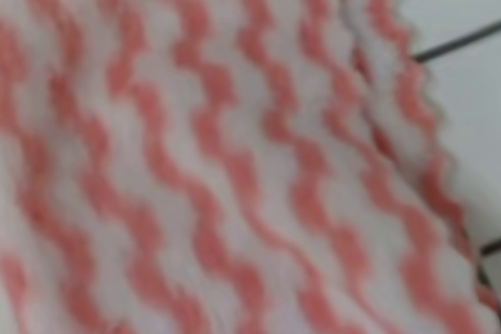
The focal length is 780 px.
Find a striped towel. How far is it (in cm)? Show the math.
Pixel: (221, 238)
Endpoints: (10, 302), (449, 158)
Span in pixels = sqrt((449 - 10)**2 + (302 - 158)**2) = 462 px
Real span ~ 10.4 cm
Depth = focal length * real span / span in pixels = 780 * 10.4 / 462 = 17.6 cm
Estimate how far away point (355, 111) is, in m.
0.18
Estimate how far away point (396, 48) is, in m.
0.19
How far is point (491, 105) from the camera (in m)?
0.19
